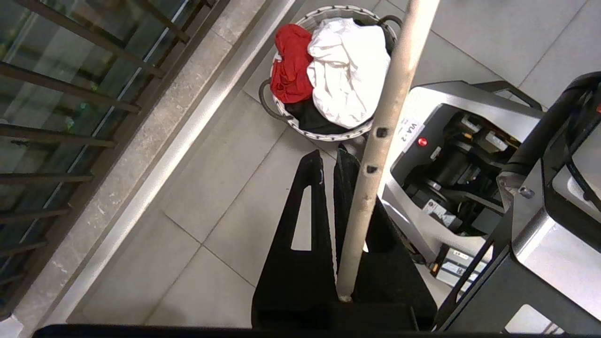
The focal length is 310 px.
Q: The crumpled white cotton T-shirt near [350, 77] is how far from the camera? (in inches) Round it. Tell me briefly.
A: Roughly 31 in.
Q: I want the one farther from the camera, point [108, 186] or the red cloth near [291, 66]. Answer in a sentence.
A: It would be point [108, 186].
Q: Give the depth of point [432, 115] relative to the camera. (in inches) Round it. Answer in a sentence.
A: It's about 35 in away.
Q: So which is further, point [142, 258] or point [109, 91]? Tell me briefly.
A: point [142, 258]
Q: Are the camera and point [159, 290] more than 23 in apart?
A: yes
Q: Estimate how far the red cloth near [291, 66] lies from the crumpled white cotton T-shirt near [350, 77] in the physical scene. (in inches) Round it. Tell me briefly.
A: About 6 in apart.
